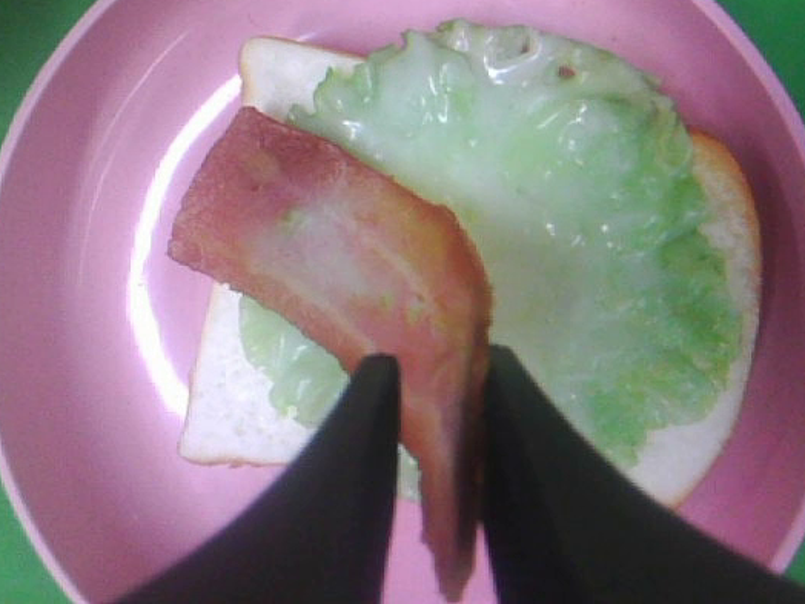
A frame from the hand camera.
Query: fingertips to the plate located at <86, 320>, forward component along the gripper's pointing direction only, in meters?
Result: 0.084
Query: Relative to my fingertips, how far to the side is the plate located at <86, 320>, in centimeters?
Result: left: 8.9
